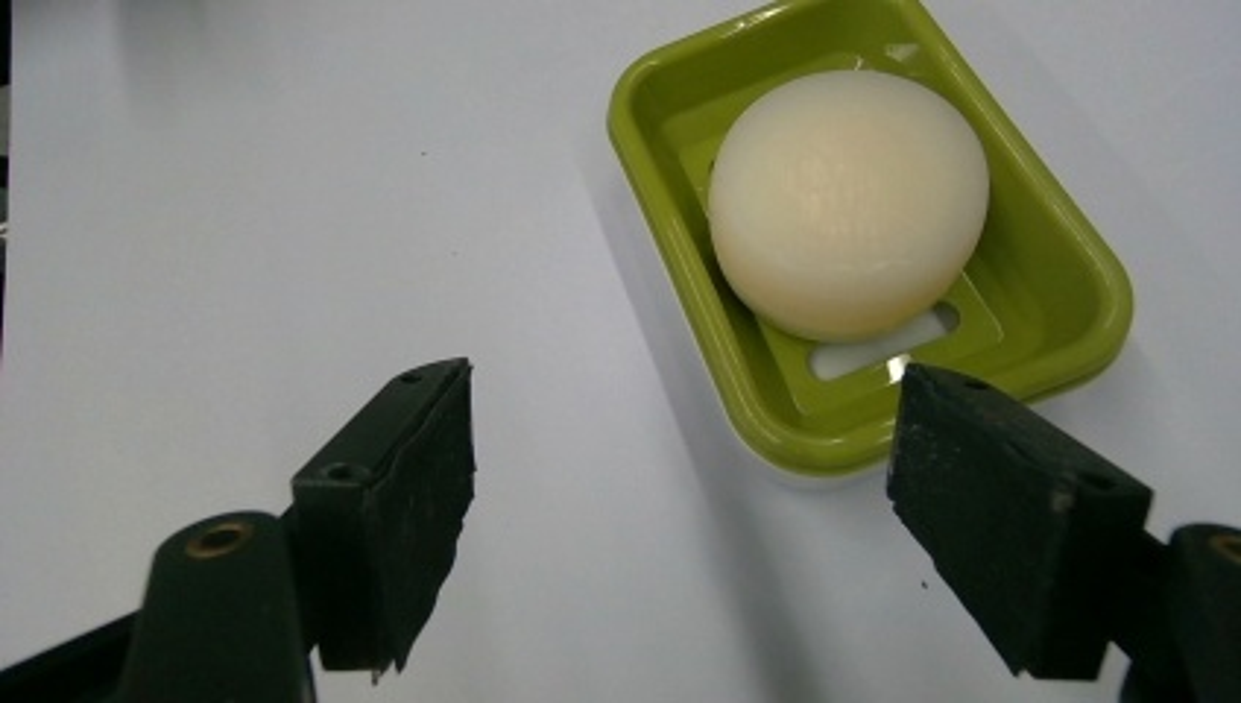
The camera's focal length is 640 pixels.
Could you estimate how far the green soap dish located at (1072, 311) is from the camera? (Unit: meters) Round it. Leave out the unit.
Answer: 0.15
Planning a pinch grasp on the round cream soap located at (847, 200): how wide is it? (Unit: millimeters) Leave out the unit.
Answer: 66
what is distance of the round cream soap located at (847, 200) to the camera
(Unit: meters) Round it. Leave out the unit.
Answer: 0.14
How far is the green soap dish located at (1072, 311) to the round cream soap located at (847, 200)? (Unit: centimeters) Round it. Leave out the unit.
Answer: 6
